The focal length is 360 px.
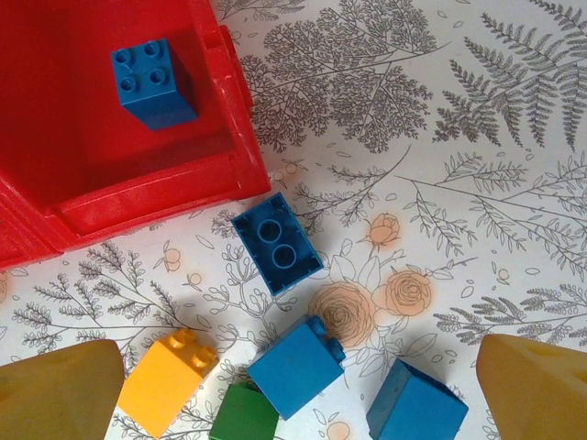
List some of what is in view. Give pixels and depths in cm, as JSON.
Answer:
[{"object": "clustered blue bricks", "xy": [295, 368], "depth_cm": 17.8}]

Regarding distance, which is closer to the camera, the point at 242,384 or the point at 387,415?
the point at 387,415

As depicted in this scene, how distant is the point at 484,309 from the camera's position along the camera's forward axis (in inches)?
8.11

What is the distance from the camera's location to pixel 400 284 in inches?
8.28

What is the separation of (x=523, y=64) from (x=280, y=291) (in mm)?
204

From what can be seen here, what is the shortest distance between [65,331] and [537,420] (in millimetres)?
242

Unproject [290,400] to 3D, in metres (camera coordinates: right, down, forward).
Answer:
(-0.003, 0.089, 0.176)

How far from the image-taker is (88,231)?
187 mm

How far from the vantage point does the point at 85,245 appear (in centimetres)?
19.4

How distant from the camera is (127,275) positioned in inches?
8.66

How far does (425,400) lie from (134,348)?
0.544 ft

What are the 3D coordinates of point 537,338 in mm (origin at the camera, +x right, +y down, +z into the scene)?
(138, 68, 202)

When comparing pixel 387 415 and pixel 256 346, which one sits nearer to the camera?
pixel 387 415

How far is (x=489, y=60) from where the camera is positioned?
8.78 inches

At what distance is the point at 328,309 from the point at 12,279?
199 millimetres

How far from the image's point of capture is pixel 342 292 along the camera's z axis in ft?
0.69

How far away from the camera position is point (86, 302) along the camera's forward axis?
0.22 meters
